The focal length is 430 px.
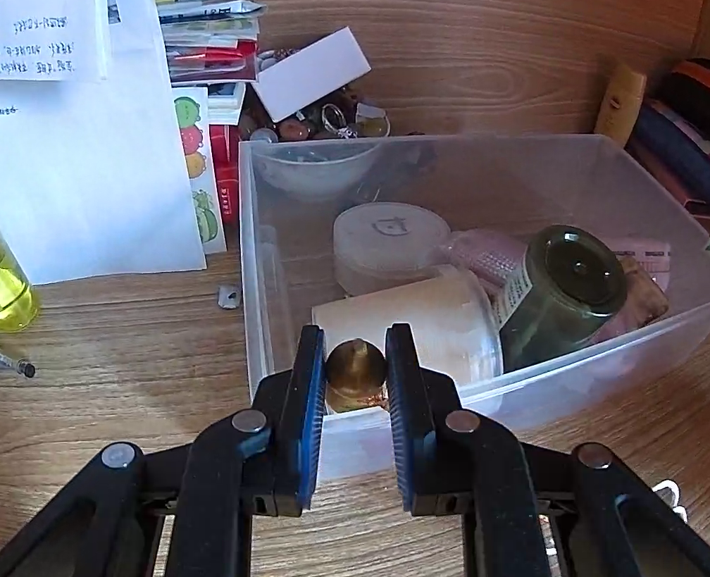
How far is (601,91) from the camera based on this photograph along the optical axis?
14.97 inches

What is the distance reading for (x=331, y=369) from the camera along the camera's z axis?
0.119 metres

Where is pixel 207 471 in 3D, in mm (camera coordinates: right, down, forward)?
(-25, 33, 68)

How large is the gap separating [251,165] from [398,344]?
13.4cm

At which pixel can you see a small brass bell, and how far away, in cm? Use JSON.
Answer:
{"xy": [354, 373], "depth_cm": 11.7}

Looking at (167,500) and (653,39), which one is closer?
(167,500)

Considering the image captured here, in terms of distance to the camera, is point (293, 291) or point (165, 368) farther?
point (293, 291)

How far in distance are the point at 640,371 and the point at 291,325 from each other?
0.191 m

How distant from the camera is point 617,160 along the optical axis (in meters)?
0.257

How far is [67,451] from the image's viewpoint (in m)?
0.171

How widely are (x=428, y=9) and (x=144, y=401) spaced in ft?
1.111

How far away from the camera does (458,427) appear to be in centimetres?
8.0

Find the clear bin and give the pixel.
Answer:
[604, 359]

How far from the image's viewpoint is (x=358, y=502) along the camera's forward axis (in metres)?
0.174

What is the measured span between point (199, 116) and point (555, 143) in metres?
0.226

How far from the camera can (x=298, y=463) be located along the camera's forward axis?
0.075 meters

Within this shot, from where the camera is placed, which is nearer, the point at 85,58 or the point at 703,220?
the point at 85,58

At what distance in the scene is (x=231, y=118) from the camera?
0.721 ft

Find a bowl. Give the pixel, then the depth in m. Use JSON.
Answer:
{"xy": [319, 176], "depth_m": 0.246}

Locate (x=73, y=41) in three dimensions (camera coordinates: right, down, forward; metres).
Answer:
(-0.101, -0.083, 0.111)
